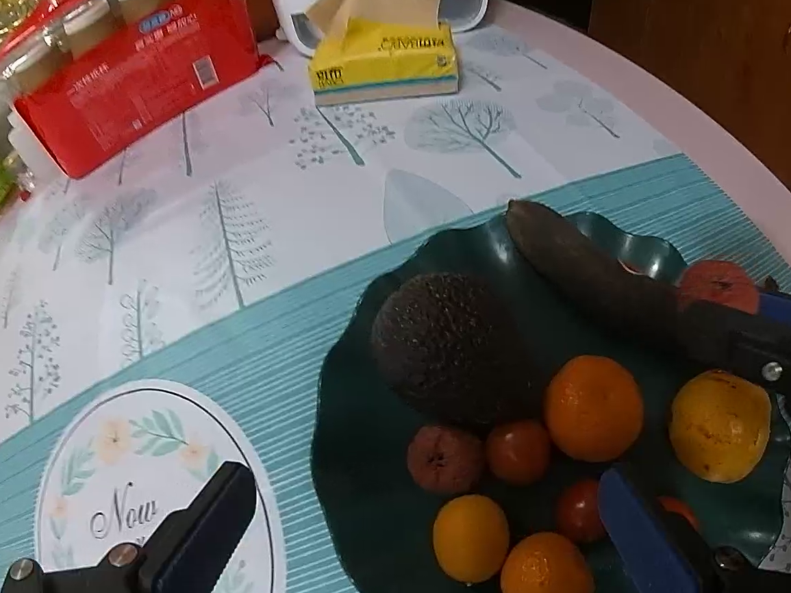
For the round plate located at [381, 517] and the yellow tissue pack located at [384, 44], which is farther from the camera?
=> the yellow tissue pack
